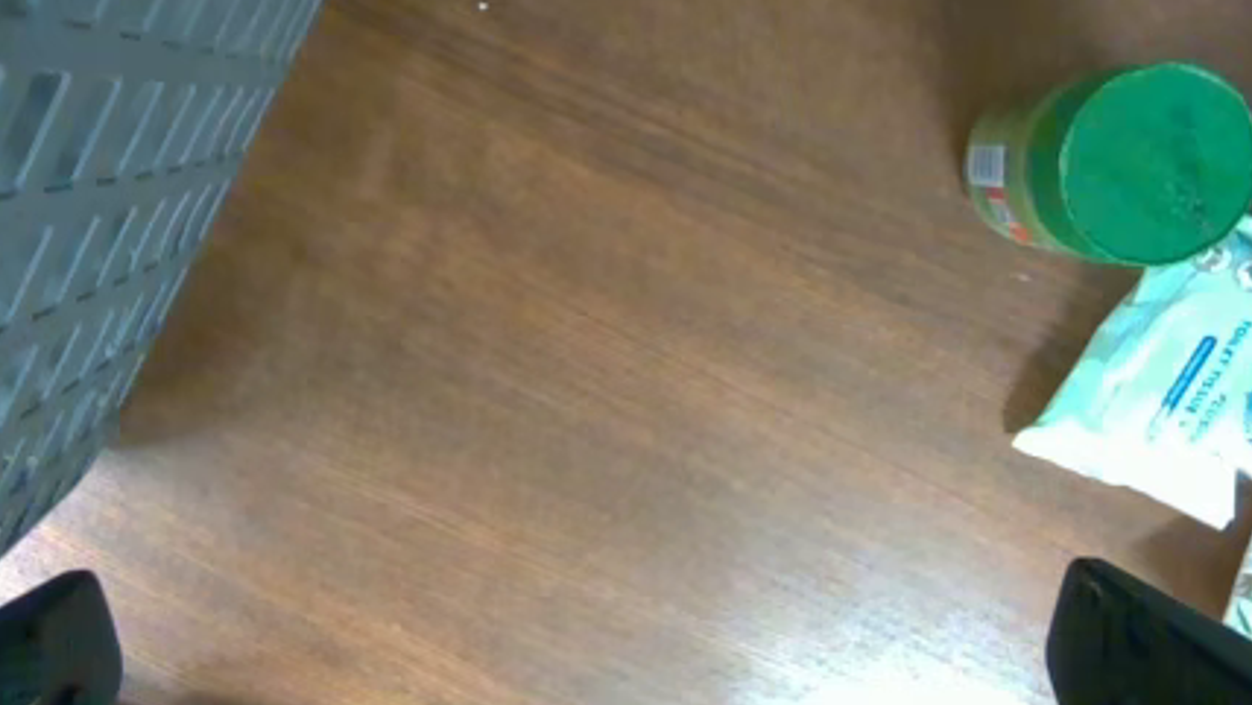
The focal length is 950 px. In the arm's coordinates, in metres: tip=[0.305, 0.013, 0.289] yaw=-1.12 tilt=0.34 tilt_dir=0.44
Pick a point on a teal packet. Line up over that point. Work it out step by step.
Teal packet: pixel (1221, 311)
Going straight down, the gripper lands at: (588, 284)
Error right in the picture ≈ 0.233 m
Error up in the picture ≈ -0.002 m
Picture right, in the arm's axes = (cos(yaw), sin(yaw)) = (cos(-1.12), sin(-1.12)) = (0.436, -0.900)
Picture up, in the arm's axes = (-sin(yaw), cos(yaw)) = (0.900, 0.436)
Move = error right · picture right + error up · picture up = 0.233 · (0.436, -0.900) + (-0.002) · (0.900, 0.436) = (0.100, -0.211) m
Goal = tip + move = (0.305, 0.013) + (0.100, -0.211) = (0.405, -0.198) m
Distance to move = √(0.100² + (-0.211)²) = 0.233 m
Lined up before moving (within 0.02 m)? 0.233 ≥ 0.02, so no
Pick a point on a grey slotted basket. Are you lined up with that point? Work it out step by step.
Grey slotted basket: pixel (7, 165)
Going straight down, the gripper lands at: (588, 284)
Error right in the picture ≈ -0.108 m
Error up in the picture ≈ 0.046 m
Picture right, in the arm's axes = (cos(yaw), sin(yaw)) = (cos(-1.12), sin(-1.12)) = (0.436, -0.900)
Picture up, in the arm's axes = (-sin(yaw), cos(yaw)) = (0.900, 0.436)
Move = error right · picture right + error up · picture up = -0.108 · (0.436, -0.900) + 0.046 · (0.900, 0.436) = (-0.006, 0.117) m
Goal = tip + move = (0.305, 0.013) + (-0.006, 0.117) = (0.299, 0.130) m
Distance to move = √((-0.006)² + 0.117²) = 0.117 m
Lined up (within 0.02 m)? 0.117 ≥ 0.02, so no
